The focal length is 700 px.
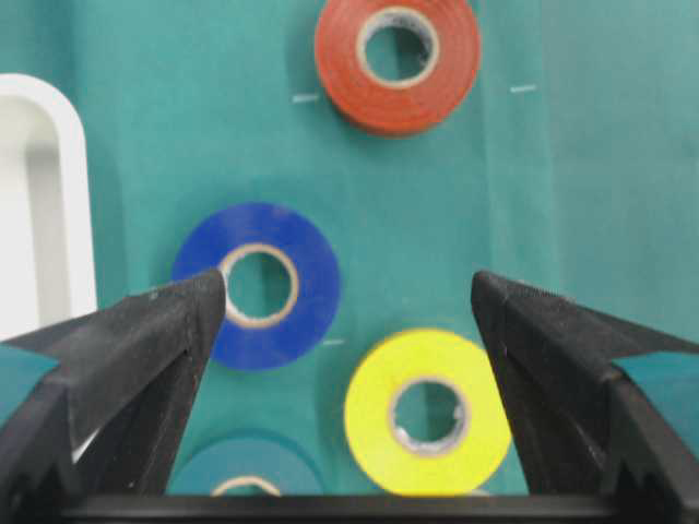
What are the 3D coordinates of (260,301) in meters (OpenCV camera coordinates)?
(-0.036, 0.021, 0.327)

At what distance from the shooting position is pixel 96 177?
32.8 cm

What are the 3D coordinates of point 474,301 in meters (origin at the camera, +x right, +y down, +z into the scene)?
(0.032, 0.011, 0.165)

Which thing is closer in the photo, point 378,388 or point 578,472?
point 578,472

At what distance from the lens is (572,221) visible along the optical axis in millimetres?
330

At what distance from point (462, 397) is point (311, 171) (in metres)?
0.125

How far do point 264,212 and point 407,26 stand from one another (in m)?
0.110

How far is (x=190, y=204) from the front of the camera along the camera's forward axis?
328mm

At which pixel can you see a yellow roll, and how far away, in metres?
(426,411), 0.326 metres

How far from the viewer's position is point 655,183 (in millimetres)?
332

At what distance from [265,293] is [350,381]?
0.188 ft

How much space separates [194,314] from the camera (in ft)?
0.468

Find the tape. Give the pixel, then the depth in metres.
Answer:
(259, 284), 0.328 metres

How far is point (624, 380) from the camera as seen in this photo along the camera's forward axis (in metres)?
0.094

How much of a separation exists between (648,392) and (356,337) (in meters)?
0.240

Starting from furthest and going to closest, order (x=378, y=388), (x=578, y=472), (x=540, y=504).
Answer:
(x=378, y=388)
(x=578, y=472)
(x=540, y=504)

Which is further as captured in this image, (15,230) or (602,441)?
(15,230)

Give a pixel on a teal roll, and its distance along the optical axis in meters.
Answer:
[246,475], 0.310 meters

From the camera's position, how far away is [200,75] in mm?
330

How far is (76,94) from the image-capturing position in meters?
0.330
